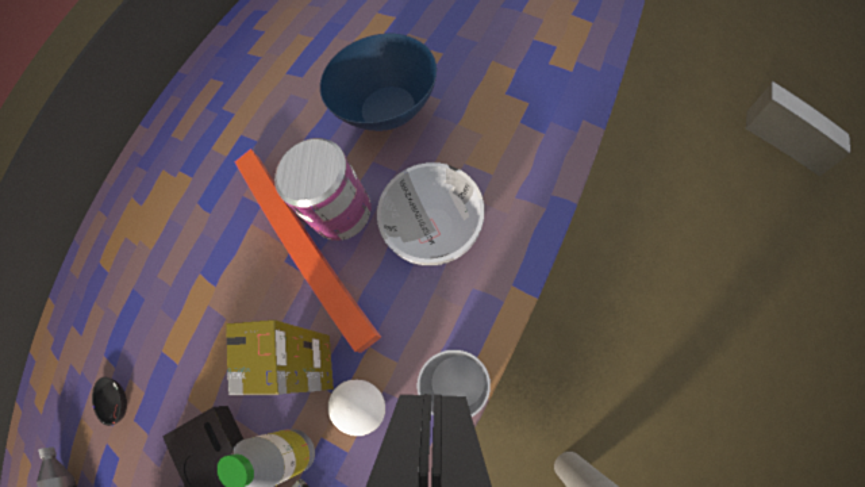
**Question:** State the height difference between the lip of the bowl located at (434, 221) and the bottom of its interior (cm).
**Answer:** 4cm.

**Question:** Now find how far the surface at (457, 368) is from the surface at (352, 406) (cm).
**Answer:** 11cm.

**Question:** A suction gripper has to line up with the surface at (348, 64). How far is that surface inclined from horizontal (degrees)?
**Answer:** 67°.

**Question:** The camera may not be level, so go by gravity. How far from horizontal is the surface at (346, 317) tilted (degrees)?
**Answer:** 0°.

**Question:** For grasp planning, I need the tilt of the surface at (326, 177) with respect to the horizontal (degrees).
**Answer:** 1°.

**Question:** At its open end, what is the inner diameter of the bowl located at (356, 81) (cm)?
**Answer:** 14cm.

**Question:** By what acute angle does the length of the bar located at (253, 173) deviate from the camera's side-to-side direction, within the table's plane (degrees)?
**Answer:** 52°.

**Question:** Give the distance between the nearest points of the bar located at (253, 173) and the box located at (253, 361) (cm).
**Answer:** 2cm.

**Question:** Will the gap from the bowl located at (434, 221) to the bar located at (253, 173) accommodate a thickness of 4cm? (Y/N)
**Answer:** Y.

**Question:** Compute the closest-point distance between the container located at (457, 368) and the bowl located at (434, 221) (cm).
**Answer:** 9cm.

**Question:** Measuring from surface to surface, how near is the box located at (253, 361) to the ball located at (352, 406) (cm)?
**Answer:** 1cm.

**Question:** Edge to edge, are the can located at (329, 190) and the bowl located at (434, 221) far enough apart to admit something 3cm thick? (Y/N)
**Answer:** N.

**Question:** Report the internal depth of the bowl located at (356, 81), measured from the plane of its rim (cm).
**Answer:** 7cm.

